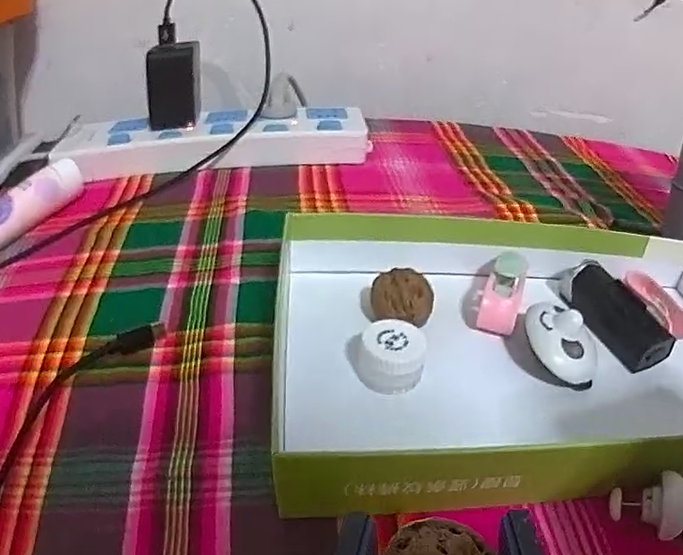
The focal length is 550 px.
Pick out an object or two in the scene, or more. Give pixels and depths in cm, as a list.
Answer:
- black block (621, 316): 24.2 cm
- panda toy (558, 347): 21.8 cm
- pink toy car (497, 298): 24.3 cm
- white cap (388, 360): 21.1 cm
- green-sided box (527, 477): 16.4 cm
- power strip (222, 136): 40.1 cm

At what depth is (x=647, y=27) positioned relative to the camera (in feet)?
1.735

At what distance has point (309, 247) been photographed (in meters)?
0.278

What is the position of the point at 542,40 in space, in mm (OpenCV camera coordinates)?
(206, -270, 543)

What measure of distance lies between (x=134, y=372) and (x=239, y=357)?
0.048m

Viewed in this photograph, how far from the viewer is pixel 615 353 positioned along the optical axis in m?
0.244

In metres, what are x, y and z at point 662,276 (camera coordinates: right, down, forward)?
(0.192, -0.007, 0.295)

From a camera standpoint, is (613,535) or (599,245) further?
(599,245)

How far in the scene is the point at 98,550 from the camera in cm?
15.7

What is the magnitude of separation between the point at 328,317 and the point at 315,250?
4.0 centimetres

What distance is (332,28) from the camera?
0.527 meters

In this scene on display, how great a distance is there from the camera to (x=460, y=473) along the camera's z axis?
15.9cm

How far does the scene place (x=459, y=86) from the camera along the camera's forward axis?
1.864 feet

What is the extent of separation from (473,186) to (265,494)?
29.7 cm

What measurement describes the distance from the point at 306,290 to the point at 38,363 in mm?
137

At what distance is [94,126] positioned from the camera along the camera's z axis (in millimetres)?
433

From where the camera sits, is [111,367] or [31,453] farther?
[111,367]

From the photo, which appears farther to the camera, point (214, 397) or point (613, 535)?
point (214, 397)
